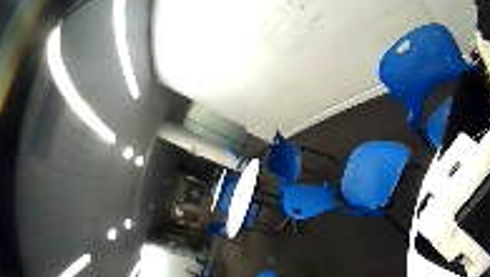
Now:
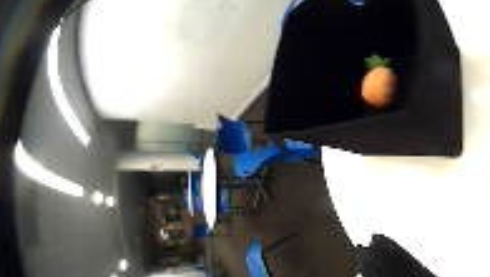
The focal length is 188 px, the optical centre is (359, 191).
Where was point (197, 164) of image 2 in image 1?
[235, 165]
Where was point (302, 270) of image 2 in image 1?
out of view
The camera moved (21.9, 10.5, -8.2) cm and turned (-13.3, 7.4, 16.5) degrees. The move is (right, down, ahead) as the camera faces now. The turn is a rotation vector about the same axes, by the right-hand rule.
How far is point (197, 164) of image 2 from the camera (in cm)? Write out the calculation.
In image 1: (235, 165)
Lens distortion: too large to triangulate
Estimated depth ≈ 402.0 cm
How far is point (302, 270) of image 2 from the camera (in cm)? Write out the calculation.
In image 1: out of view, so can't triangulate
Estimated depth ≈ 200.4 cm
